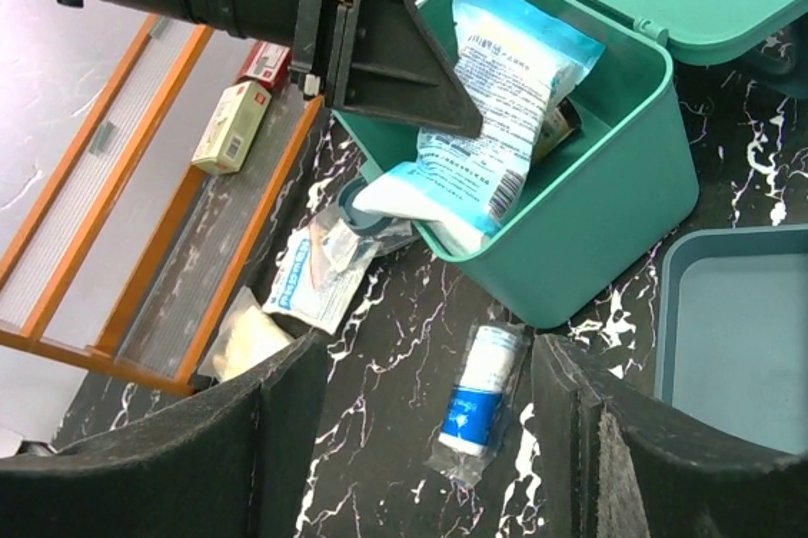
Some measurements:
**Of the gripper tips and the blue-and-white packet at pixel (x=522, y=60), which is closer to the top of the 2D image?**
the blue-and-white packet at pixel (x=522, y=60)

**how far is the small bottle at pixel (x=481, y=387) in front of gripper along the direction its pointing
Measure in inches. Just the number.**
3.8

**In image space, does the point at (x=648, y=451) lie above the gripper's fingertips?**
no

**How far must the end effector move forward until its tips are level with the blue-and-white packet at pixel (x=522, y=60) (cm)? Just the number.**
21.4

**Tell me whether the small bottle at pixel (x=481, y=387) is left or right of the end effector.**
right

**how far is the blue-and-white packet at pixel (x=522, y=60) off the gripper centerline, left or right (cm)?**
right 4.8

